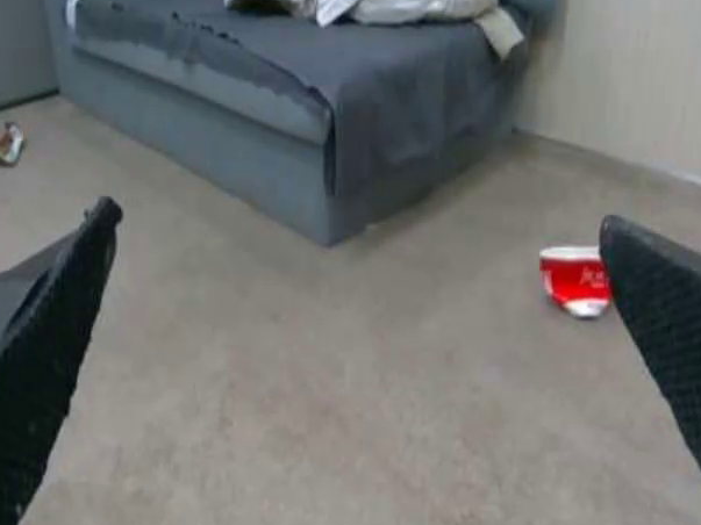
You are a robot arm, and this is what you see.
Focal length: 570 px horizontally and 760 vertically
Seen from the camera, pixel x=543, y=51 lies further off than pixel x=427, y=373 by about 0.64m.
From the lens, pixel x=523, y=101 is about 1.60m away.
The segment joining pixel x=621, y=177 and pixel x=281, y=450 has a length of 1.05m.
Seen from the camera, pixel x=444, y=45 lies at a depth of 1.21m.
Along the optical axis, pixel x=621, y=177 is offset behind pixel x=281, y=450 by 0.65m.
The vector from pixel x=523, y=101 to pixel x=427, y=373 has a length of 0.93m.
